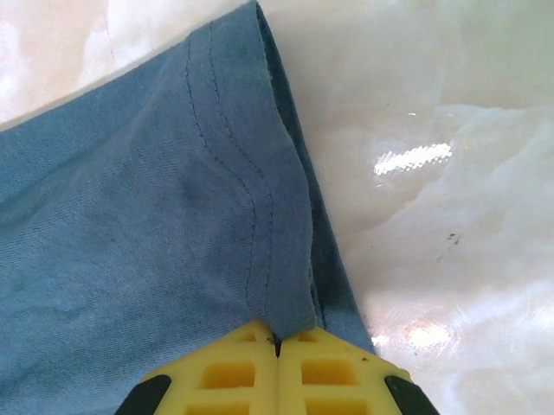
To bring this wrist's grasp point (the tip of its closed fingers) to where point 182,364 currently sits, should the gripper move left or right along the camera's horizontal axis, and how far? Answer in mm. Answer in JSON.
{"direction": "left", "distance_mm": 20}

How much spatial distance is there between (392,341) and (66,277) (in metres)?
0.112

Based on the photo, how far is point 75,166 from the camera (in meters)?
0.111

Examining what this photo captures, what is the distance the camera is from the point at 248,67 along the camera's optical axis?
0.301 ft

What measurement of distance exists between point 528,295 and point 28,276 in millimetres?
162

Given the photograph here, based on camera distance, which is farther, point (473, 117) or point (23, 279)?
point (23, 279)

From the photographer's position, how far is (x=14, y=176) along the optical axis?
0.116m

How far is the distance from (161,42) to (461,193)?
0.323ft

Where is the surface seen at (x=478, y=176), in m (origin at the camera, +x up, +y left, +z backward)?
(0.010, -0.057, -0.096)

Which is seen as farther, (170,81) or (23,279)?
(23,279)

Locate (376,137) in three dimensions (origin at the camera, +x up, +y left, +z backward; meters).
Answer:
(0.021, -0.028, -0.098)

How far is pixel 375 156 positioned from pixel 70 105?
0.316ft

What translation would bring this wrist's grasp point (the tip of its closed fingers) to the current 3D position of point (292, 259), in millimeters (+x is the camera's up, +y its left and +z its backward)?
(22, -3, 0)

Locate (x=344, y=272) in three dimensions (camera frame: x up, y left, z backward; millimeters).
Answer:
(-19, -21, -105)

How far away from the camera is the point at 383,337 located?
0.109 metres

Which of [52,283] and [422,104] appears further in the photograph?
[52,283]

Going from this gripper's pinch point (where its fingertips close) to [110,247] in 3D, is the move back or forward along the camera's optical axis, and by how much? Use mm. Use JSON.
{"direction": "forward", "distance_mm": 19}

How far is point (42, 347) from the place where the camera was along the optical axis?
125mm

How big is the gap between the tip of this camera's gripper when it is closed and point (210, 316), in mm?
29

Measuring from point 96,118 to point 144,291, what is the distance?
0.192 feet

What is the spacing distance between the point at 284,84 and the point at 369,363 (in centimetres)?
7.4

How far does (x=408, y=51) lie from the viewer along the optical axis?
9.2 centimetres

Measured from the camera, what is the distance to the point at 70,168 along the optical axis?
0.367 feet

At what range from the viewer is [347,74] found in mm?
95

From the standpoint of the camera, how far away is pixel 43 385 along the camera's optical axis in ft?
0.416
